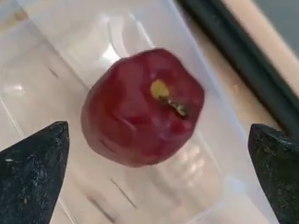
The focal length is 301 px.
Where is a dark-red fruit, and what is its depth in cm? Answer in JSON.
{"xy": [143, 110], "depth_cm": 15.0}
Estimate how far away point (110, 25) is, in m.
0.23
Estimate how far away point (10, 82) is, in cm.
22.8
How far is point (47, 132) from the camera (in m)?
0.10
